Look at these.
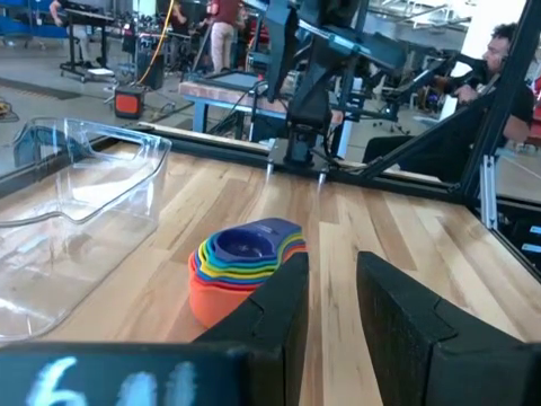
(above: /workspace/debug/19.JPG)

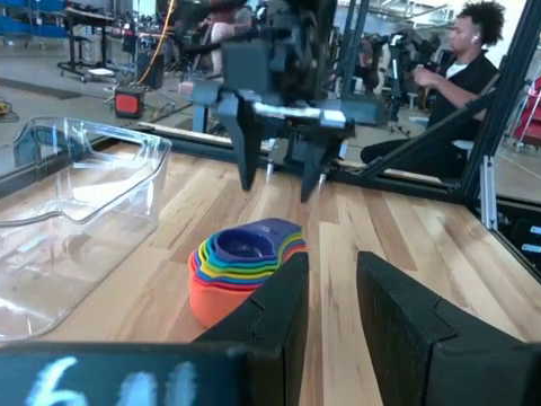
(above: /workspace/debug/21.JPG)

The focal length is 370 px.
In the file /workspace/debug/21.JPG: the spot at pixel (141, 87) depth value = 12.9 feet
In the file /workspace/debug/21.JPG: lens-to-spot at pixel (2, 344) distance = 0.9 feet
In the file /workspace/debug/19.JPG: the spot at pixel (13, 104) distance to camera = 11.8 feet
